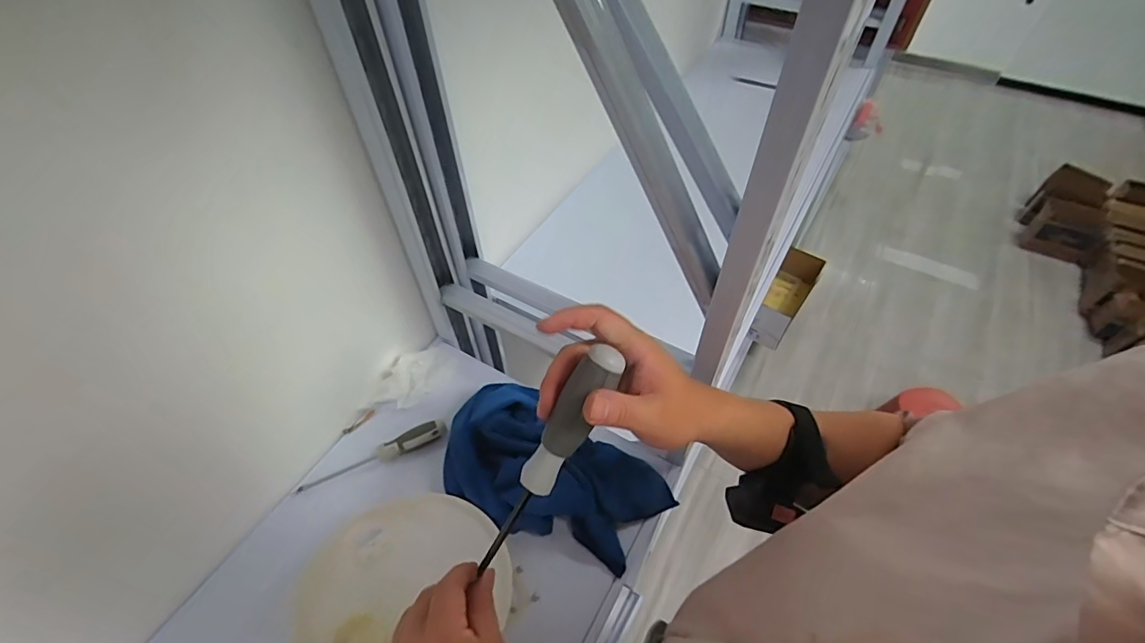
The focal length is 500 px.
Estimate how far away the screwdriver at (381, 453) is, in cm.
63.7
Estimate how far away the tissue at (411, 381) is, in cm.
70.2
